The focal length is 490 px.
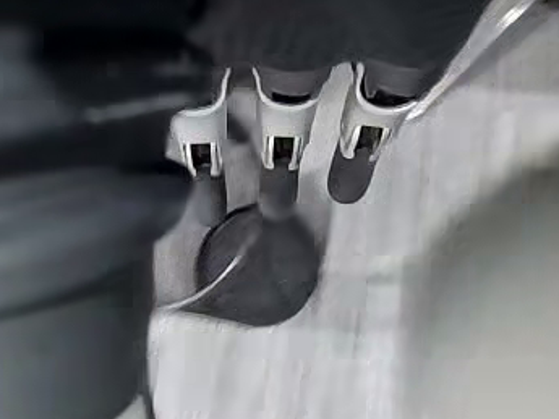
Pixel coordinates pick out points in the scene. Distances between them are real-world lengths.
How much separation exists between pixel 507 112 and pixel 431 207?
0.465 ft

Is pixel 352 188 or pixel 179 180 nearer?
pixel 179 180

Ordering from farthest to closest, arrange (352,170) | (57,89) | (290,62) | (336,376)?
(336,376) > (352,170) > (290,62) > (57,89)

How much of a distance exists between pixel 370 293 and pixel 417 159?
180 millimetres

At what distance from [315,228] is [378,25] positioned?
57.5 centimetres

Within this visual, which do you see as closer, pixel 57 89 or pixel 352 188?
pixel 57 89

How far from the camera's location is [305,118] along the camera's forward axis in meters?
0.148

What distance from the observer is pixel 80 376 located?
0.054 meters

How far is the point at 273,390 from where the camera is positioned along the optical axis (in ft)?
1.967

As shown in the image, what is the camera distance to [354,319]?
59.7 cm

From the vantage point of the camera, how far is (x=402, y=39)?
88 mm

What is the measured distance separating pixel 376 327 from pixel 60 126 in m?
0.573

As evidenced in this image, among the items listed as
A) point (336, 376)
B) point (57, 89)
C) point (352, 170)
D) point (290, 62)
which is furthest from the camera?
point (336, 376)

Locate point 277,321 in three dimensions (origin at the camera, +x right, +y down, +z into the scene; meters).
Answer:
(-0.003, 0.137, 0.589)

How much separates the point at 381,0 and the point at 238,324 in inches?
23.56

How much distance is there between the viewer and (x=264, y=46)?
0.085 metres

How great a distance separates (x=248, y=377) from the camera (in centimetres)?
61.5

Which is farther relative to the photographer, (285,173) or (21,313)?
(285,173)

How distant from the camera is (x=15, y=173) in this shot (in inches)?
1.85

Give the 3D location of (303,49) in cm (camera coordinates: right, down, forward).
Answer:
(0.4, -2.8, 8.9)

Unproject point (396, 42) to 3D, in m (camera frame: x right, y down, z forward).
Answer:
(0.020, -0.029, 0.088)

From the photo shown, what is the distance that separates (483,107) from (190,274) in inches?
16.67

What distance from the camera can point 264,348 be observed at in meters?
0.622
